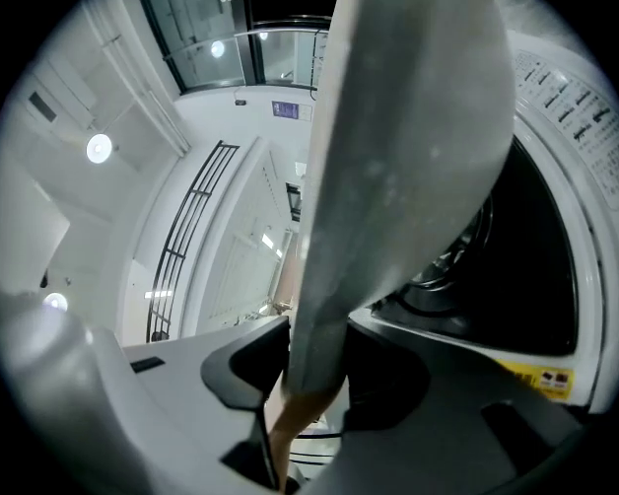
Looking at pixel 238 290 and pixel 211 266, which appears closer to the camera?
pixel 211 266

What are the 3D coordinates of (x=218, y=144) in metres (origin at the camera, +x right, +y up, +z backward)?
(-2.173, 2.444, -2.806)

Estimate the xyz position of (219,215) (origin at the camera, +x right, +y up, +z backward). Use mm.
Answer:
(-1537, 545, -2292)

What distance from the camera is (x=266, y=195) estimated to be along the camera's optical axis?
4.280m

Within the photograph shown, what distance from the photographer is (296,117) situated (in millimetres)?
2008

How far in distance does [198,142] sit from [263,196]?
2.360m

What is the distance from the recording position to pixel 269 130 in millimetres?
2399

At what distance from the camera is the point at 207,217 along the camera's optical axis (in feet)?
7.256

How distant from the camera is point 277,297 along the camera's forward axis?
600.6 cm

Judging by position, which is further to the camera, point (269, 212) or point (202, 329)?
point (269, 212)

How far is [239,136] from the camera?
2650mm

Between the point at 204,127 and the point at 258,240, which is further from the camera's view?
the point at 258,240

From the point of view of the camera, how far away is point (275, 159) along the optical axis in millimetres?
3209

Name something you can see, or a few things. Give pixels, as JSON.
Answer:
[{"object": "stove", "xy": [547, 243]}]

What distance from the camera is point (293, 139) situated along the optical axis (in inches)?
98.56

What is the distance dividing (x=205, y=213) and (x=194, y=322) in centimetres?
186.5

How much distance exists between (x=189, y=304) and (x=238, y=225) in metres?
1.747

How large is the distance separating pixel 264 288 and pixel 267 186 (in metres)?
3.971
